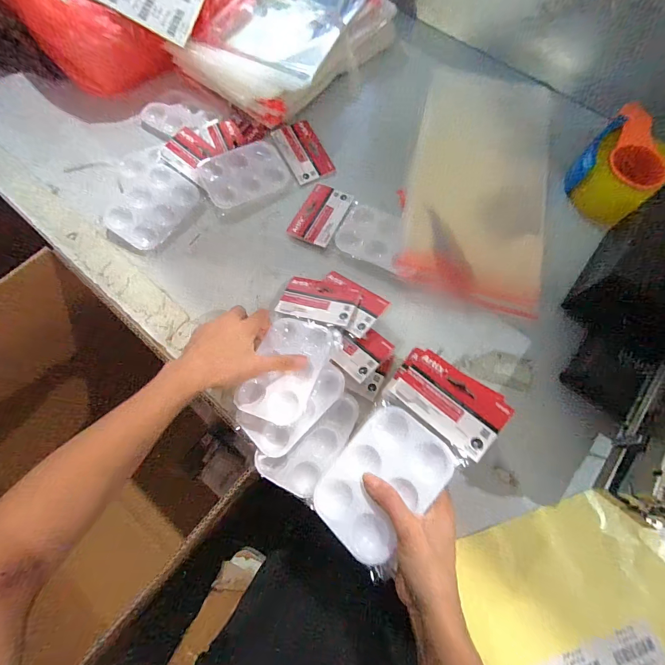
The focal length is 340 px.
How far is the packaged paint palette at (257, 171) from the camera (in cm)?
51.1
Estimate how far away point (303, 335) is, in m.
0.39
